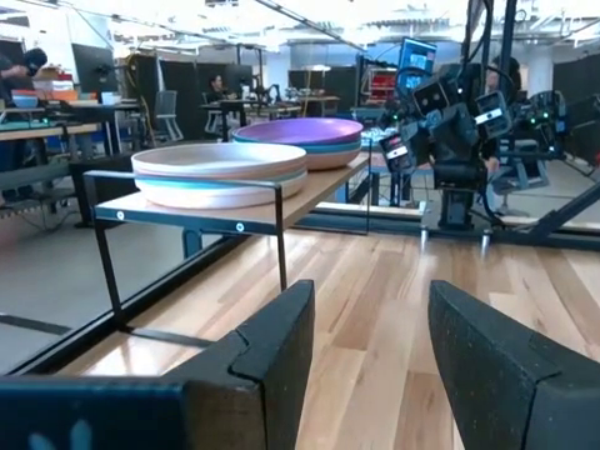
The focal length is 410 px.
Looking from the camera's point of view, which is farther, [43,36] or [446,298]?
[43,36]

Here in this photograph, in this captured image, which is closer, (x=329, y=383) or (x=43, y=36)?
(x=329, y=383)

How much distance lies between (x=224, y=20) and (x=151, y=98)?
3.557 feet

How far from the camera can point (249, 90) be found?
173.90 inches

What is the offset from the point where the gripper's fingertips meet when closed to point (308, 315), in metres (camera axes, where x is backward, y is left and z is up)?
(0.020, 0.019, 0.000)

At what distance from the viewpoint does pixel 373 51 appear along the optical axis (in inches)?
159.22

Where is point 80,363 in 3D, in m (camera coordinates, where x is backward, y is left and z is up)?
(-0.419, 0.215, -0.137)

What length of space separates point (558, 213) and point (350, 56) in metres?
3.894

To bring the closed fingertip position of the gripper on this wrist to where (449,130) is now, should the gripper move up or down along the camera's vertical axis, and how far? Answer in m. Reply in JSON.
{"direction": "up", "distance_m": 0.151}

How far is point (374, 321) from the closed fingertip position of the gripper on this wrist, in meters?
0.377

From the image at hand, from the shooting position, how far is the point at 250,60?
4.348m

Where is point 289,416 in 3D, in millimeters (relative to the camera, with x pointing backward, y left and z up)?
(-75, 2, -35)

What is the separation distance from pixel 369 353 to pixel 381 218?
43.3 cm

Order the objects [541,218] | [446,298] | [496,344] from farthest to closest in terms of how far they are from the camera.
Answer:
[541,218] > [446,298] > [496,344]

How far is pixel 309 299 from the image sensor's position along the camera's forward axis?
9.2 cm

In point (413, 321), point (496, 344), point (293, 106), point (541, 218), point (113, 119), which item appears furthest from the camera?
point (293, 106)

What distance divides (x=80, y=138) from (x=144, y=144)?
591 mm

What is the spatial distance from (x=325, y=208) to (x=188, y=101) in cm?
396.5

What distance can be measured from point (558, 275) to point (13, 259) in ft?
11.454

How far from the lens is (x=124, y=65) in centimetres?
410.4

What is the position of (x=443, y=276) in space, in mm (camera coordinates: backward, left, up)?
(-573, -210, -76)

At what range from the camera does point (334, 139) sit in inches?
21.74

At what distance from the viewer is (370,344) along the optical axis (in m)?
0.426

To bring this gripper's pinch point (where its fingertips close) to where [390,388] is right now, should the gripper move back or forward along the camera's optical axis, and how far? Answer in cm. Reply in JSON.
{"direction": "forward", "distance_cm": 25.1}

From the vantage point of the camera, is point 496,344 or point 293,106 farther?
point 293,106

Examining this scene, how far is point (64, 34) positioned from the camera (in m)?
3.994

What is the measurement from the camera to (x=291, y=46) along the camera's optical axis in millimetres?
4233
